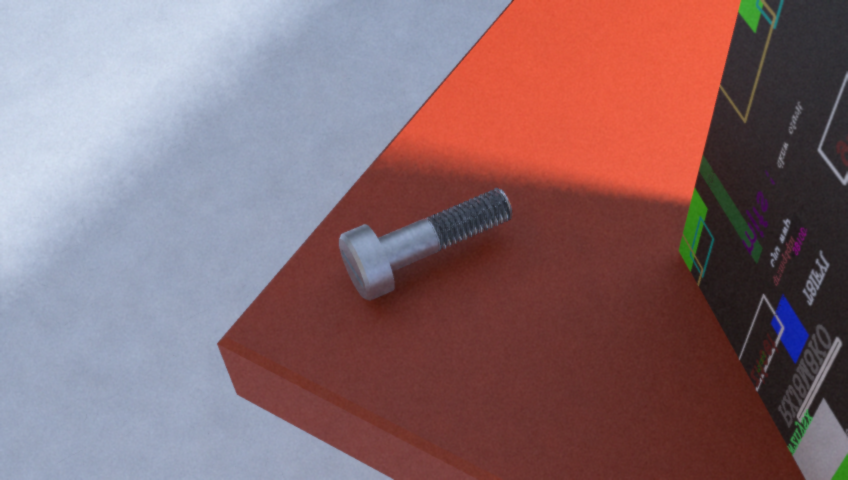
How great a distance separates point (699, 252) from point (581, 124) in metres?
0.066

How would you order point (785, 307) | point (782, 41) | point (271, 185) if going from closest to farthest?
point (782, 41), point (785, 307), point (271, 185)

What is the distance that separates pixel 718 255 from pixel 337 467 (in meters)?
0.734

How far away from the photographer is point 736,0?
12.80 inches

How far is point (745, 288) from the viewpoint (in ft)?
0.719

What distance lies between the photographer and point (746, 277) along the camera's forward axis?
0.217 meters

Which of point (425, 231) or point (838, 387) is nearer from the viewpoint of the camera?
point (838, 387)

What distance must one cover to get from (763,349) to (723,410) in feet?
0.059

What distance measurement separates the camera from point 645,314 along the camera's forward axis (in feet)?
0.795

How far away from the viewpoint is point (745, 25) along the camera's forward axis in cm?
19.3

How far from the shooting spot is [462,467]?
0.219 m

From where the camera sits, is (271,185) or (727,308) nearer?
(727,308)

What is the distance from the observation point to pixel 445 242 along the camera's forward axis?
248mm

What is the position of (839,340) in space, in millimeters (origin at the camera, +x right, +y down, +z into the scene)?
(81, 20, 183)

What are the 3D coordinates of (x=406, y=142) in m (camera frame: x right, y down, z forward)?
(-0.005, -0.030, 0.288)

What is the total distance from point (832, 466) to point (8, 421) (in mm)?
934

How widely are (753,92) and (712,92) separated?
104 mm

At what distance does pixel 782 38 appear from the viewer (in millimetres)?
180

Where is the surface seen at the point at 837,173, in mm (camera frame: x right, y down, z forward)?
(76, -12, 172)

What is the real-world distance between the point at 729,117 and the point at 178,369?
86.8 centimetres

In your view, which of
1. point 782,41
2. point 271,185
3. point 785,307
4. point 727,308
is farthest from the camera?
point 271,185

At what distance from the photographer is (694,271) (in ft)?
0.809

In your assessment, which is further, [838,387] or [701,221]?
[701,221]
